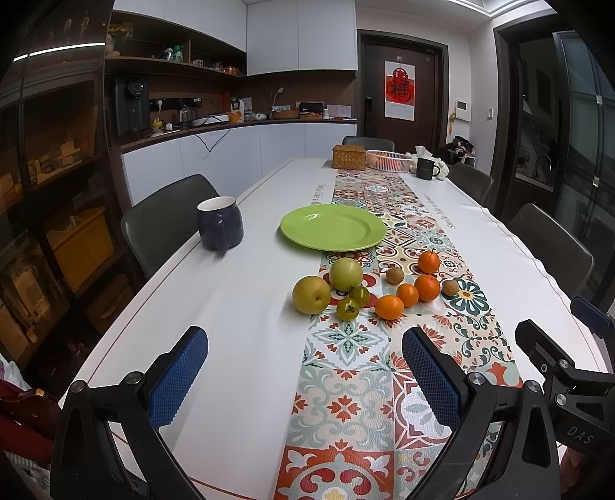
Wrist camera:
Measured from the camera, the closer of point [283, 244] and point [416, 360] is point [416, 360].
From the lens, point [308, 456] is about 15.4 centimetres away.
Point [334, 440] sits 16.7 centimetres from the camera.
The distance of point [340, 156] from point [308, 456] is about 109.5 centimetres.
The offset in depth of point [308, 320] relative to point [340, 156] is -72.2 centimetres.
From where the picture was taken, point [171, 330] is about 27.3 centimetres away.
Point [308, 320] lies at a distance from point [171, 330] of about 18.6 centimetres.
